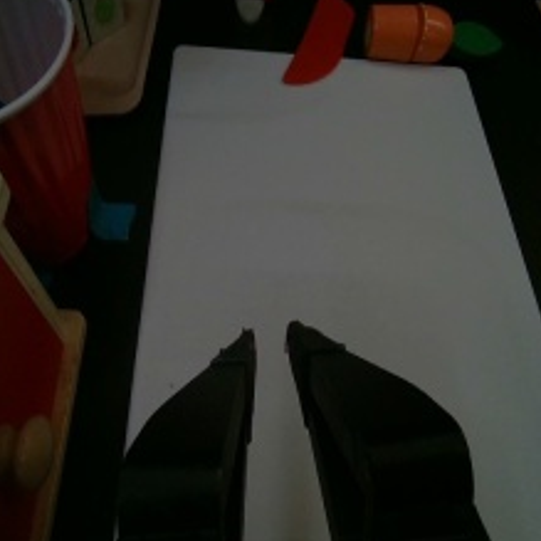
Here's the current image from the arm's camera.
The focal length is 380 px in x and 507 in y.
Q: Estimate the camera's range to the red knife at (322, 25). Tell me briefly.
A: Roughly 337 mm from the viewpoint.
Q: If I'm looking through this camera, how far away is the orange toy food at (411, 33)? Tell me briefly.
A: Around 308 mm.
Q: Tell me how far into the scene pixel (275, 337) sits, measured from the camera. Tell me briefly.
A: Close to 224 mm.
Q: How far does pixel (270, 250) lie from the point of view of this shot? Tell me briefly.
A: Estimated at 246 mm.
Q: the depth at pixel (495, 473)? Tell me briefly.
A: Looks like 204 mm.
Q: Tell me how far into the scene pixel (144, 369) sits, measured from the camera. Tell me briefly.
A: Close to 210 mm.
